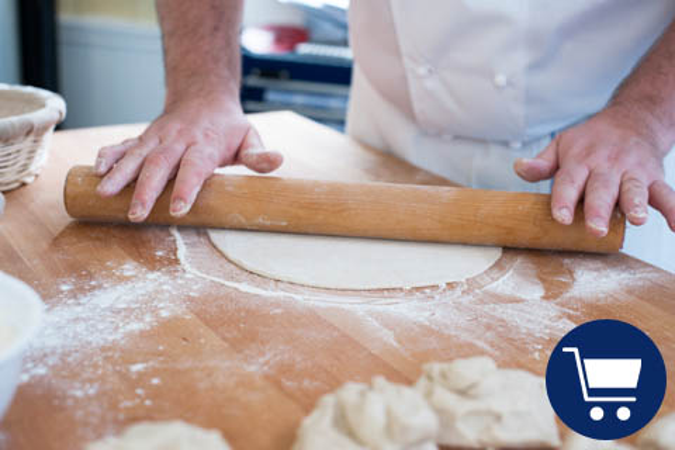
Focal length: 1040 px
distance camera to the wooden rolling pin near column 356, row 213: 915 millimeters
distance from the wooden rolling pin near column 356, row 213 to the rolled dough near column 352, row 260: 46 millimeters
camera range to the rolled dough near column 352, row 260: 894 millimeters
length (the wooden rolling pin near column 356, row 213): 490 millimeters
